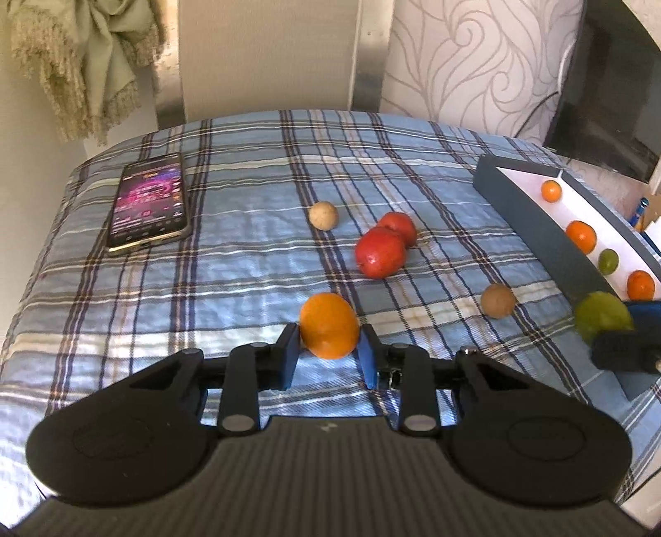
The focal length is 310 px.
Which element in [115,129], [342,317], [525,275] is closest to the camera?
[342,317]

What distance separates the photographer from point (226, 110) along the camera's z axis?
0.455m

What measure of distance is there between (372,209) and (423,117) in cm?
43.3

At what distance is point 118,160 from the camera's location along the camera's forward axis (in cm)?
31.7

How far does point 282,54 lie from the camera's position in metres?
0.408

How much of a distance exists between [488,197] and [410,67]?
1.175ft

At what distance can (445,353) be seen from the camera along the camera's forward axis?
0.172 metres

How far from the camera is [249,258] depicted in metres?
0.216

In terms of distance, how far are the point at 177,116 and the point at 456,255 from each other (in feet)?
1.535

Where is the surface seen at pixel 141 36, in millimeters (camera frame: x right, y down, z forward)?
(-267, -317, 288)

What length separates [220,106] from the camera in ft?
1.464

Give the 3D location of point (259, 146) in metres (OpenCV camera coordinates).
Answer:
(-0.085, -0.136, 0.346)

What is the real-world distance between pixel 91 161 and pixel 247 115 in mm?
238

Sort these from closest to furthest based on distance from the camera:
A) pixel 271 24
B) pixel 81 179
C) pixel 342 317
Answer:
1. pixel 342 317
2. pixel 81 179
3. pixel 271 24

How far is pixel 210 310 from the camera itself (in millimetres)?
181

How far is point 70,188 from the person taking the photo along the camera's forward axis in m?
0.296

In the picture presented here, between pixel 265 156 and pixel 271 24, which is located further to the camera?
pixel 271 24

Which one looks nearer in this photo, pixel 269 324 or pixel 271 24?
pixel 269 324

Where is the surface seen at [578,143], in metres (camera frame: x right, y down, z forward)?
(0.670, -0.314, 0.584)

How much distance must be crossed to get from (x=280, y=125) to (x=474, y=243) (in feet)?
0.899

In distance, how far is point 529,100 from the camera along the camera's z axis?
57.3cm

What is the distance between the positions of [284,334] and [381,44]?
19.22 inches

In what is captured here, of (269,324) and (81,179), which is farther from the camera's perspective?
(81,179)
